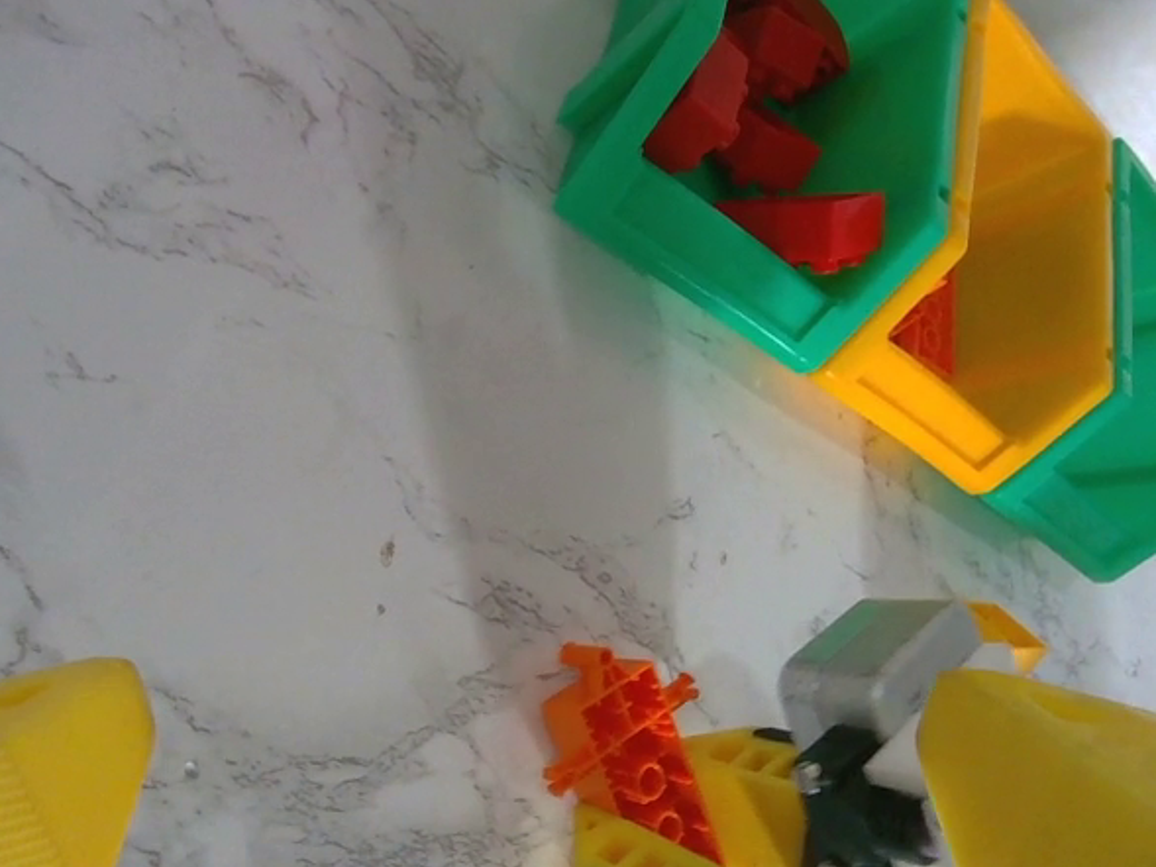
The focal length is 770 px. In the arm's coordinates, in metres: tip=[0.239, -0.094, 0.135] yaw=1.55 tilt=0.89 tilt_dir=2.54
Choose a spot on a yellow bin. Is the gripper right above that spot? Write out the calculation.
Yellow bin: pixel (1031, 373)
Where the gripper would land: (261, 651)
Gap right in the picture ≈ 0.308 m
Gap up in the picture ≈ 0.117 m
Picture right, in the arm's axes = (cos(yaw), sin(yaw)) = (cos(1.55), sin(1.55)) = (0.021, 1.000)
Picture up, in the arm's axes = (-sin(yaw), cos(yaw)) = (-1.000, 0.021)
Move = gap right · picture right + gap up · picture up = 0.308 · (0.021, 1.000) + 0.117 · (-1.000, 0.021) = (-0.111, 0.310) m
New position = tip + move = (0.239, -0.094) + (-0.111, 0.310) = (0.128, 0.216) m
Distance to move = √((-0.111)² + 0.310²) = 0.329 m
Lined up (within 0.02 m)? 0.329 ≥ 0.02, so no
